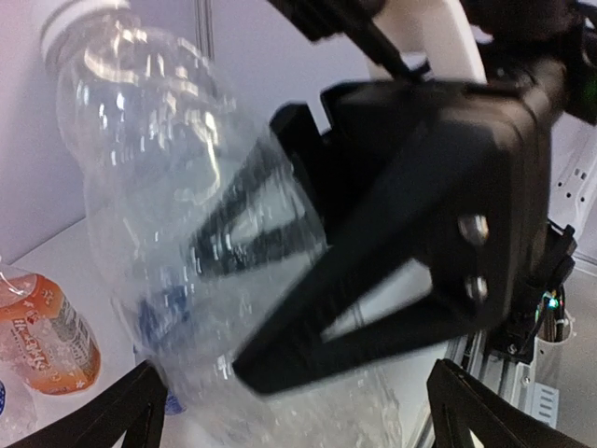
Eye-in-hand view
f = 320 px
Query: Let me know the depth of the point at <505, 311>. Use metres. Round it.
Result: 0.07 metres.
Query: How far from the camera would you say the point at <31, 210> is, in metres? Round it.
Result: 0.47 metres.
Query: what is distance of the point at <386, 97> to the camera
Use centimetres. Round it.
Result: 9 centimetres.
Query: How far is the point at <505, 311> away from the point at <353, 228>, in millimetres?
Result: 53 millimetres.
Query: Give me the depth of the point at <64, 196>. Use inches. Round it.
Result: 21 inches.
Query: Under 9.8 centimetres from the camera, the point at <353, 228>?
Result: Yes.
